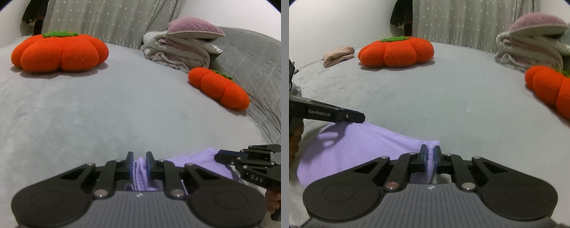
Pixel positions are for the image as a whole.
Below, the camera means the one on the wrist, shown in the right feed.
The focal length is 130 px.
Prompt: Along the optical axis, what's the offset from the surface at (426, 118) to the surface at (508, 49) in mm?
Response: about 393 millimetres

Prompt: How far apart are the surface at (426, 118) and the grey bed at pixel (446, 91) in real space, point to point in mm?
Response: about 124 millimetres

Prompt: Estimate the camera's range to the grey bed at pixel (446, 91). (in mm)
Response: about 333 millimetres

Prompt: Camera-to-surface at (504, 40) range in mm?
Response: about 624 millimetres

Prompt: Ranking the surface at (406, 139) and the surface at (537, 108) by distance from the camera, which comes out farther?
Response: the surface at (537, 108)

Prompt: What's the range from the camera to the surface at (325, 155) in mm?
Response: about 129 millimetres

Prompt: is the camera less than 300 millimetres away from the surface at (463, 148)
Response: yes

